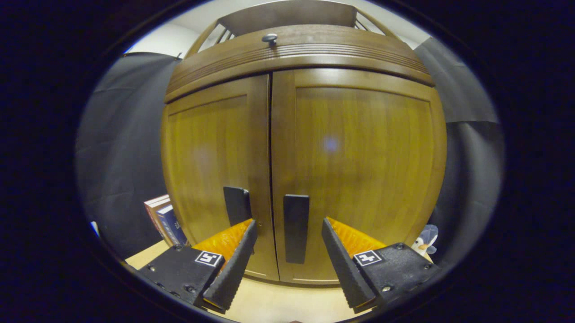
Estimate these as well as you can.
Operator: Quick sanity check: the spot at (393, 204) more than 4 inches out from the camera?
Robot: Yep
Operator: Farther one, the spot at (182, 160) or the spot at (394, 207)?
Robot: The spot at (182, 160)
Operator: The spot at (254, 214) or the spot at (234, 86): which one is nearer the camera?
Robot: The spot at (234, 86)
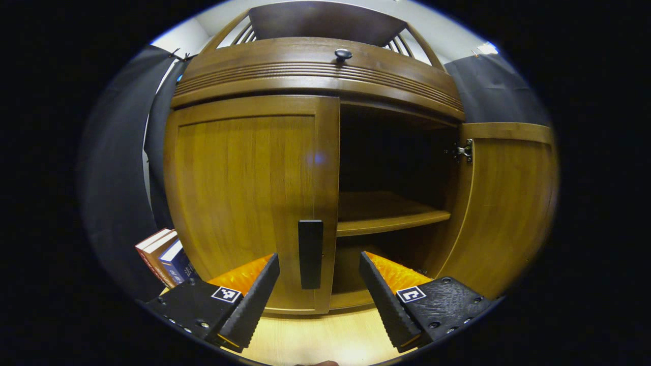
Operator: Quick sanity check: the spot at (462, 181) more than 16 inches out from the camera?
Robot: Nope
